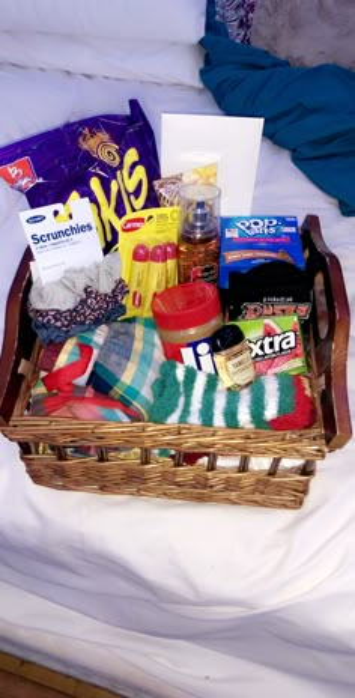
Q1. Where along the depth axis is the green and white knitted item at (229, 405), counting from the camera?
A1. around 1.10 metres

Q2. In this image, is the glass bottle with dark liquid at (199, 236) narrower than 0.08 metres?
A2. yep

Q3. The white envelope at (217, 149) — how wide is it in reality?
A3. around 0.14 metres

Q4. If you measured straight from the black packet at (268, 292) to the green and white knitted item at (229, 405) with a ruler, what would you get?
A4. around 0.19 metres

Q5. At what distance from the camera does the glass bottle with dark liquid at (199, 236) appear?
A5. around 1.26 metres

Q6. If I'm looking through this camera, how far away is the black packet at (268, 292)?
A6. around 1.21 metres

